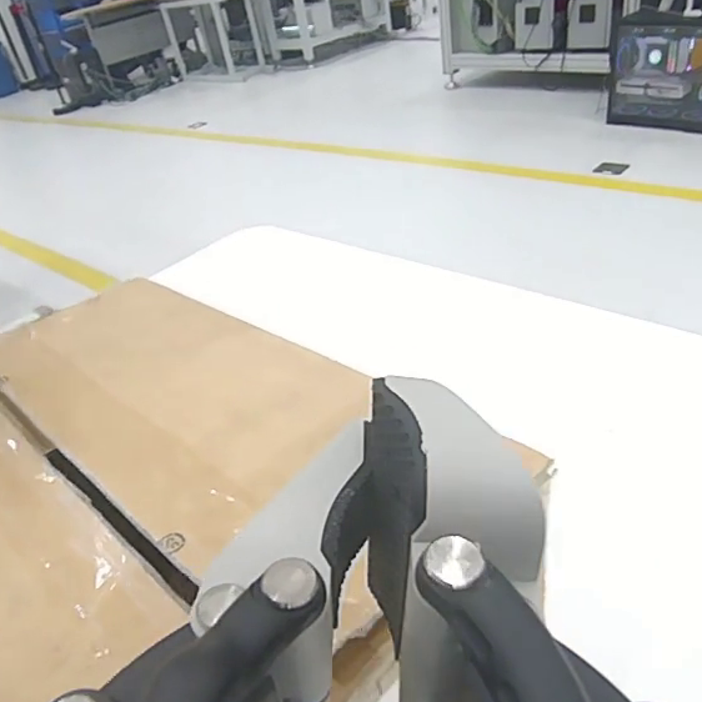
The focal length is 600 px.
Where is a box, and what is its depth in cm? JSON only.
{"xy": [671, 65], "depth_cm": 247.8}
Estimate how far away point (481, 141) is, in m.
2.786
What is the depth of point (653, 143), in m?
2.483
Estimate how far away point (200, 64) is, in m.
5.005
